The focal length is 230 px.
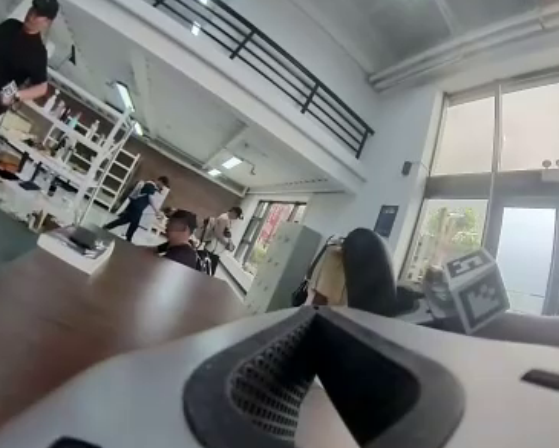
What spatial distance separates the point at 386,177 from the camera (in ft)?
10.330

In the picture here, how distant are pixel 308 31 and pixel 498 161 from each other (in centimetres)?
350.1

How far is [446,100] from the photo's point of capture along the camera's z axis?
287.1 centimetres

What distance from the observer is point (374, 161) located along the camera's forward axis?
347.6cm

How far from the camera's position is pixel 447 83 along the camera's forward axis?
2697 millimetres

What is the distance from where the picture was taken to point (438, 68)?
2.622 m

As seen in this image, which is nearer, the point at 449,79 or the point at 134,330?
the point at 134,330

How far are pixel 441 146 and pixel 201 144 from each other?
5133 mm

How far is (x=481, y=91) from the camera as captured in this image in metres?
2.375

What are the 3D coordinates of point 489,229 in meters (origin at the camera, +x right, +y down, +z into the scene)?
(2.191, 0.130, 1.882)

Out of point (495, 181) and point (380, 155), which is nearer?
point (495, 181)

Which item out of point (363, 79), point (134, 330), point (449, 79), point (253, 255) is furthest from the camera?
point (253, 255)

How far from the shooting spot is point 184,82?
247.2cm

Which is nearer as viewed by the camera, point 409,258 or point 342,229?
point 409,258

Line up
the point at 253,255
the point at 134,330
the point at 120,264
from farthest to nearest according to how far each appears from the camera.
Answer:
the point at 253,255, the point at 120,264, the point at 134,330

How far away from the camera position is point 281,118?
2840 mm

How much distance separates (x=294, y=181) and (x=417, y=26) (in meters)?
3.920

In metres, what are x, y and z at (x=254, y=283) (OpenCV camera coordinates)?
(-0.435, 1.037, 4.089)

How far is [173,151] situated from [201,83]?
196.56 inches

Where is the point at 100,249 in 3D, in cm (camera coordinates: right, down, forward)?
(-58.7, 9.7, 68.5)

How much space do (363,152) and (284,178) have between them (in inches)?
78.01

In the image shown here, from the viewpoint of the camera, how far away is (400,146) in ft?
10.220

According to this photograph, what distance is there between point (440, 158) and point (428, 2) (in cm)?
261.1
